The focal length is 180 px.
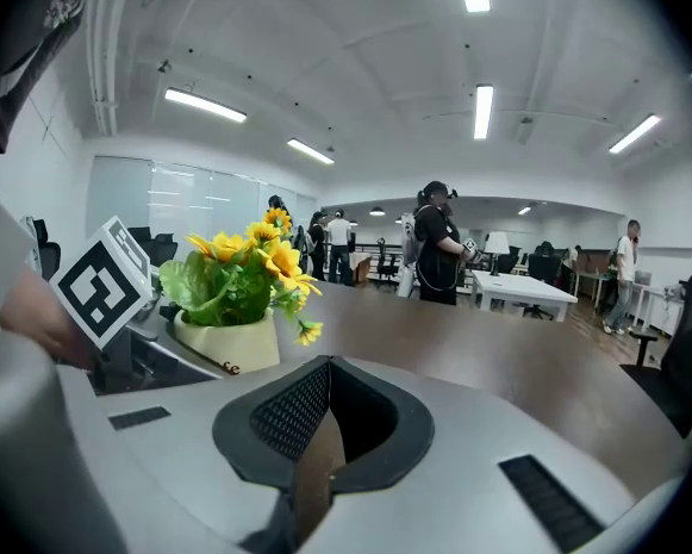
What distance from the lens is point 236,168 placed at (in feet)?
9.145

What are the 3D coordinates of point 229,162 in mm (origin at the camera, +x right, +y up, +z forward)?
(-2192, 2145, 2631)

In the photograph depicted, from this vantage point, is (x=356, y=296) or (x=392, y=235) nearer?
(x=356, y=296)

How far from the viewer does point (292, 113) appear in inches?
98.65

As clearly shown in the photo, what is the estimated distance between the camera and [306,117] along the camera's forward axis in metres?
2.755

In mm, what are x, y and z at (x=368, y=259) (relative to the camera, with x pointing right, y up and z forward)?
(524, 410, 4130)

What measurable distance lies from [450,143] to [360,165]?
2.239 m

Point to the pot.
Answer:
[229, 340]

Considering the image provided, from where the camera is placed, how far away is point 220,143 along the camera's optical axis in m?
2.368

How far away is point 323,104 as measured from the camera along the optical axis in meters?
2.441

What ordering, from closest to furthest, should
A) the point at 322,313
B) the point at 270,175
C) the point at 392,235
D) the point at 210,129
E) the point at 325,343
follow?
the point at 325,343
the point at 322,313
the point at 210,129
the point at 270,175
the point at 392,235

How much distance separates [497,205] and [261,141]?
5.499 meters

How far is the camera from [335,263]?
10.548 ft

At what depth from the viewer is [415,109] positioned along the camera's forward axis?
2.431 m

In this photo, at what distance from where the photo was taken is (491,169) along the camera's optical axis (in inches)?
113.25

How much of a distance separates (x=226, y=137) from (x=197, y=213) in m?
1.575

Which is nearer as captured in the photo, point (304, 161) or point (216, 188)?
point (216, 188)

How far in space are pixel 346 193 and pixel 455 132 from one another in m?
3.024
